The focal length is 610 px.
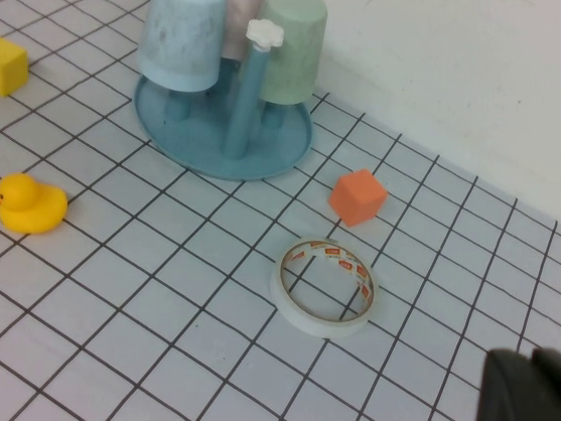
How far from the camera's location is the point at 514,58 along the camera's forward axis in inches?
24.00

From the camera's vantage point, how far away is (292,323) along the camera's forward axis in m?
0.497

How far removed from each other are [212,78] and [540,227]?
0.392m

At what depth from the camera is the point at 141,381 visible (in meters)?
0.429

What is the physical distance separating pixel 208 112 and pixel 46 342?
0.296 metres

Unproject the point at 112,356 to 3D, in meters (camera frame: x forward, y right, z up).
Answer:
(0.436, -0.121, -0.105)

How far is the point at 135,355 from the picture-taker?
441 millimetres

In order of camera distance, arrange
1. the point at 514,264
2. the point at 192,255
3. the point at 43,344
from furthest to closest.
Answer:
the point at 514,264
the point at 192,255
the point at 43,344

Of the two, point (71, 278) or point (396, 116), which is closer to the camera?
point (71, 278)

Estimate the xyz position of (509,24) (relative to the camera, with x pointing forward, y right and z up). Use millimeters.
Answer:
(593, 219, 178)

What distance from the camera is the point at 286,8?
53.3 centimetres

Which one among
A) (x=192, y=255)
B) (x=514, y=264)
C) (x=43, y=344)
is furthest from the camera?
(x=514, y=264)

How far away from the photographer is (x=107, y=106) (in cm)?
60.1

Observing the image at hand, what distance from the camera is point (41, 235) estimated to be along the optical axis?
0.485 metres

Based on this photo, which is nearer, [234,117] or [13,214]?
[13,214]

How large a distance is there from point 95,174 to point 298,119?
0.234 metres

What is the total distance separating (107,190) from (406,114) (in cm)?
35.1

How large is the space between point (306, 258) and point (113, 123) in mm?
227

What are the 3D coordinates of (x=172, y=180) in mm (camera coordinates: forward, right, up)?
(562, -100, 28)

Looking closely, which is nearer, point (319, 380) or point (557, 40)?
point (319, 380)

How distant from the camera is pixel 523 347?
55.5cm

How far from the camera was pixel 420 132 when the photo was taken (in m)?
0.705

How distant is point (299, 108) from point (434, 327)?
0.925 feet
